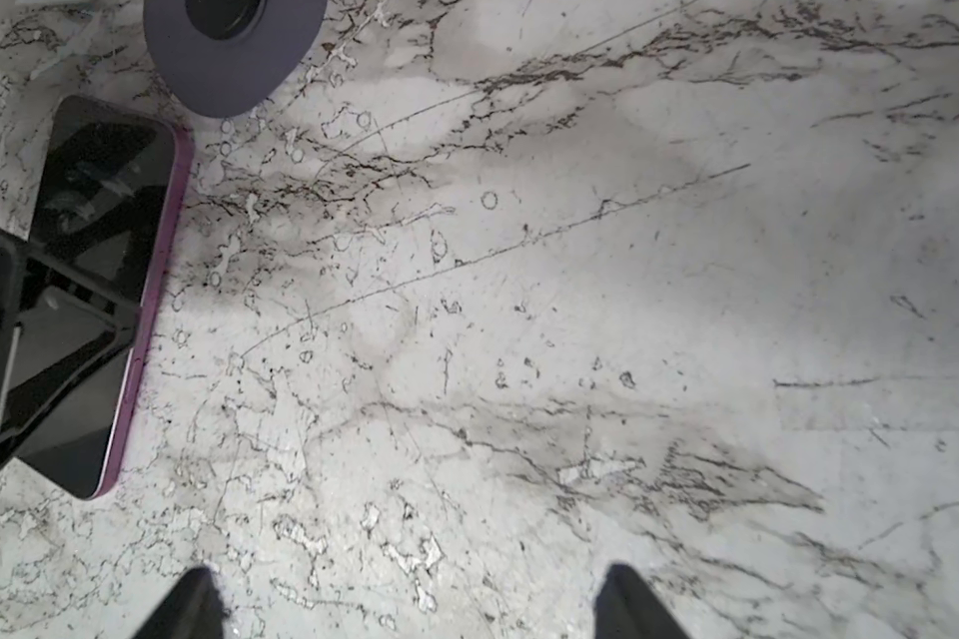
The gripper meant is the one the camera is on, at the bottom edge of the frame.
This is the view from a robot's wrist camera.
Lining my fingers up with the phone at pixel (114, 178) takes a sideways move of 12.1 cm left.
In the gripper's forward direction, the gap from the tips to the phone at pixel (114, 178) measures 18.9 cm.
